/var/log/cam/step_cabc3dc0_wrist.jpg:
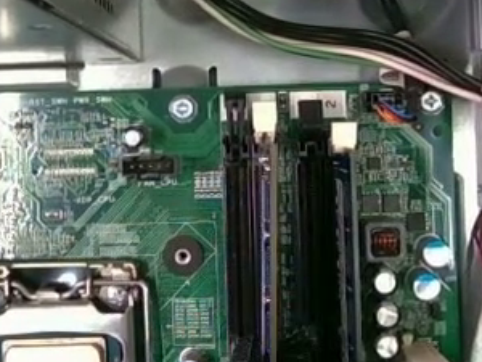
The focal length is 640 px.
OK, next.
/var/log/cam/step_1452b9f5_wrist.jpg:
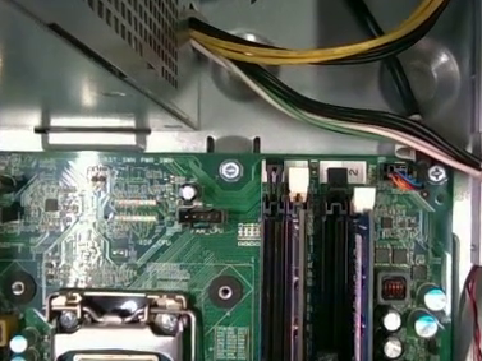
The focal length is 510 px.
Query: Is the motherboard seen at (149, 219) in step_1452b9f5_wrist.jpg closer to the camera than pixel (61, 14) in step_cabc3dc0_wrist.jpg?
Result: No
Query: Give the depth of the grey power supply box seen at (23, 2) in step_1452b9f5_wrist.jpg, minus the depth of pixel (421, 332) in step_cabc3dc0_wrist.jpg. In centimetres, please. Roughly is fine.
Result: -12 cm
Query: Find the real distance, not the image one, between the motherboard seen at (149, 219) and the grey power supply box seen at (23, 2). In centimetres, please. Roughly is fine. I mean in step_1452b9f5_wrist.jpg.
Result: 13 cm
